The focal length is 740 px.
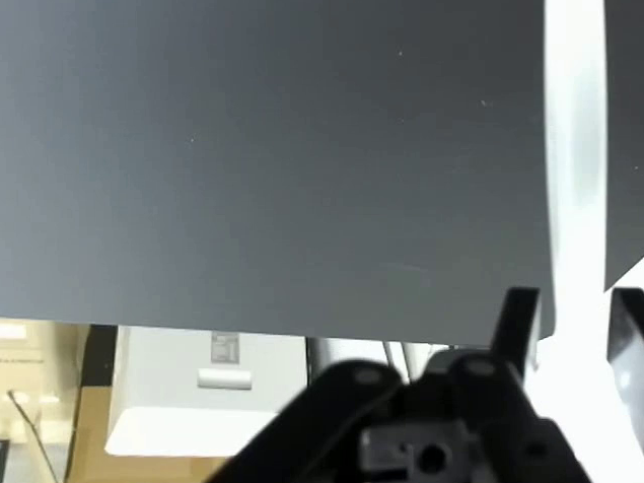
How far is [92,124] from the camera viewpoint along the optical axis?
41.2cm

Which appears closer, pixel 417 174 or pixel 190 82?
pixel 190 82

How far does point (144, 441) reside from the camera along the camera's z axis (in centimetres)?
161.8

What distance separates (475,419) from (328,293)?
0.472 meters

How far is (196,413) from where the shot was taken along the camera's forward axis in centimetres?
153.3

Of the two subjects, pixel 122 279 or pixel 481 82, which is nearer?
pixel 481 82

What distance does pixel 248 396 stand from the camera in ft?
5.168

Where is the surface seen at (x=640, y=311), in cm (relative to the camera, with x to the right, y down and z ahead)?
(6.4, 1.4, 14.2)

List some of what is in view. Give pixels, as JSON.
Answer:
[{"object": "white spoon", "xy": [575, 104]}]

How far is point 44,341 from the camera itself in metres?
2.394

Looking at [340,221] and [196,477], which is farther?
[196,477]

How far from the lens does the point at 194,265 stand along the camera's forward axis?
0.534 m

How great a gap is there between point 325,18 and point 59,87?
0.446ft

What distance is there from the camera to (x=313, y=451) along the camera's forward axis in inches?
4.09

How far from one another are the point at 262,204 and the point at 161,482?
61.15 inches

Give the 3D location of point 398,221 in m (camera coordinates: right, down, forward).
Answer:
(0.052, -0.013, 0.505)

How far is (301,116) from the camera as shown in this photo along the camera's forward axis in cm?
41.5

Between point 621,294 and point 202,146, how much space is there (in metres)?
0.315
